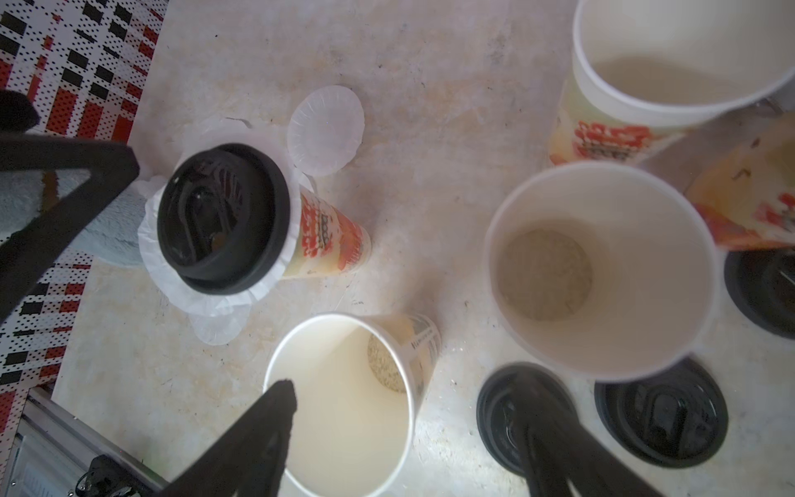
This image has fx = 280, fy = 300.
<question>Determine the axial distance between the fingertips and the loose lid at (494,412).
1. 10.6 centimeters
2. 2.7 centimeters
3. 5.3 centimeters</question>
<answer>1.</answer>
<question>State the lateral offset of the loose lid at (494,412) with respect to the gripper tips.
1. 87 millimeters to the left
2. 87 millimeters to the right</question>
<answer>2.</answer>
